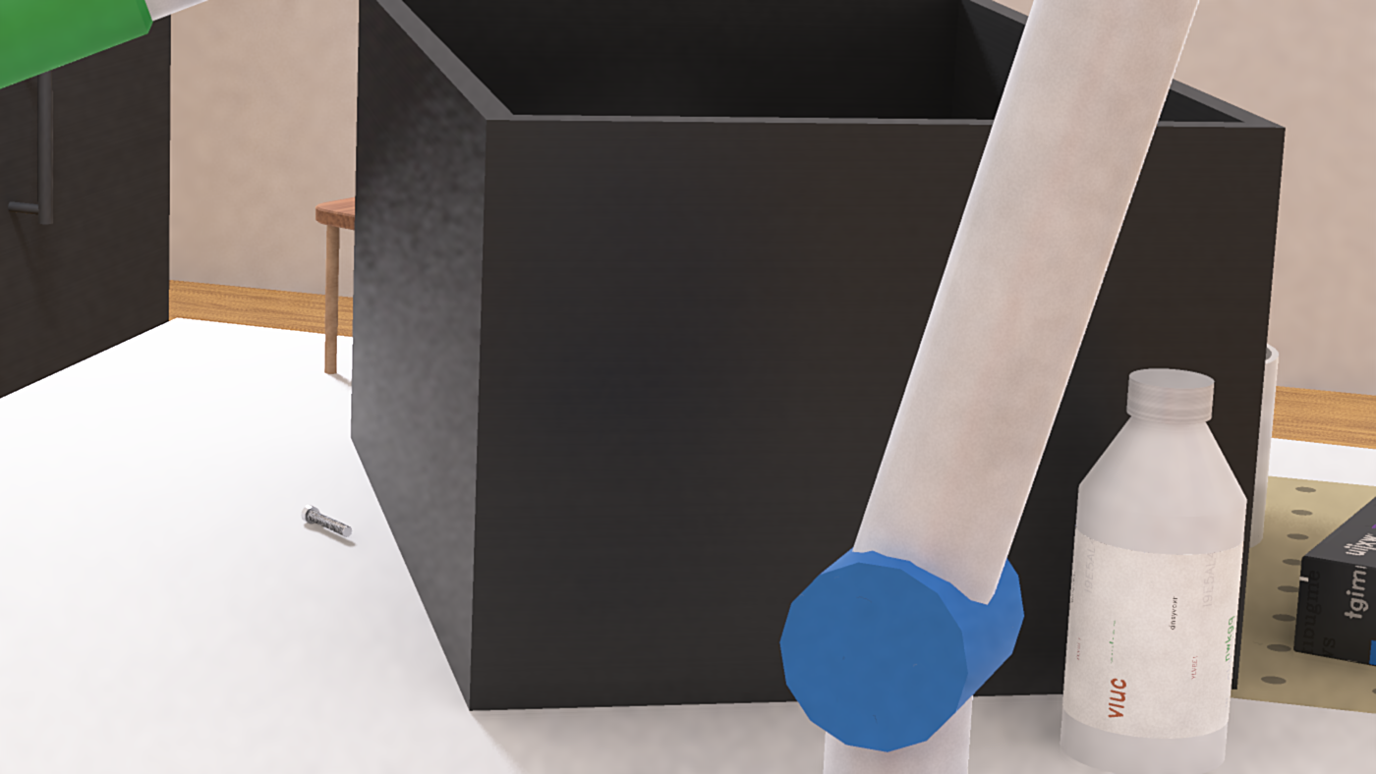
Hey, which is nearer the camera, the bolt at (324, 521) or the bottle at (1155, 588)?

bottle

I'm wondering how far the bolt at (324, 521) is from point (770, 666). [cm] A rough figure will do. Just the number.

28

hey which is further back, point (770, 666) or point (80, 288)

point (80, 288)

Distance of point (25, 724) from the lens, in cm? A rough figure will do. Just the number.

119

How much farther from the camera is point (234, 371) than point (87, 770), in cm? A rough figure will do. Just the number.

58

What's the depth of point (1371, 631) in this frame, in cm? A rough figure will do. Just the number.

132

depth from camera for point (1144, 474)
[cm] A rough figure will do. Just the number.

117

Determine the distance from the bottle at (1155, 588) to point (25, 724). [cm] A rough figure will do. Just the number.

41

